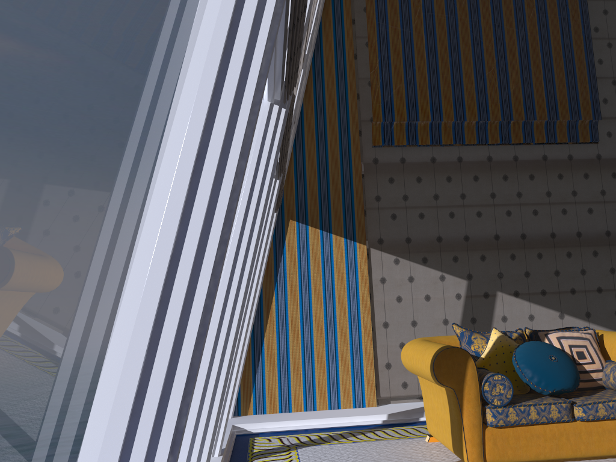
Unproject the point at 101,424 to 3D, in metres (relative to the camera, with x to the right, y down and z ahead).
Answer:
(-1.24, 1.07, 3.03)

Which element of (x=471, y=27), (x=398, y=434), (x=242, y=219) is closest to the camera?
(x=242, y=219)

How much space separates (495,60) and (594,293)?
286cm

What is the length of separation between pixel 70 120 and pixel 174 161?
20.5 meters

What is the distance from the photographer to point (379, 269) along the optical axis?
227 inches

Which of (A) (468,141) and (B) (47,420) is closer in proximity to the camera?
(A) (468,141)

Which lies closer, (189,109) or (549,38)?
(189,109)

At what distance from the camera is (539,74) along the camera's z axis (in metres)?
6.12

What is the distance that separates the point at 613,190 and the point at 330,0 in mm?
3924

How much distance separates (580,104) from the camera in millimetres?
6109

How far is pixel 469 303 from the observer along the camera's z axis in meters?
5.82

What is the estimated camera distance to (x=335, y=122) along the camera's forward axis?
5.92 m

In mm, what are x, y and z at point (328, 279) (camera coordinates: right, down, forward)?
(92, 454, 5672)

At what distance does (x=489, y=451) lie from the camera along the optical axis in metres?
3.52

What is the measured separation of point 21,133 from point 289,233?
18955mm

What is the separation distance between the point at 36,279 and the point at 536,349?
19.7m

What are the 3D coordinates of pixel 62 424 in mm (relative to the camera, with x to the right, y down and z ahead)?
(-8796, 6437, 18296)

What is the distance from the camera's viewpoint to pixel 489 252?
19.4 ft

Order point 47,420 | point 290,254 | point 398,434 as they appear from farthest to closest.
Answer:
point 47,420 > point 290,254 > point 398,434

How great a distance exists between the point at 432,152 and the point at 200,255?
524 cm

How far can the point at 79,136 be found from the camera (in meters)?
21.2

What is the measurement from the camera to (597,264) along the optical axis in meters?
6.02

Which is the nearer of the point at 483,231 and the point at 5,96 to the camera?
the point at 483,231
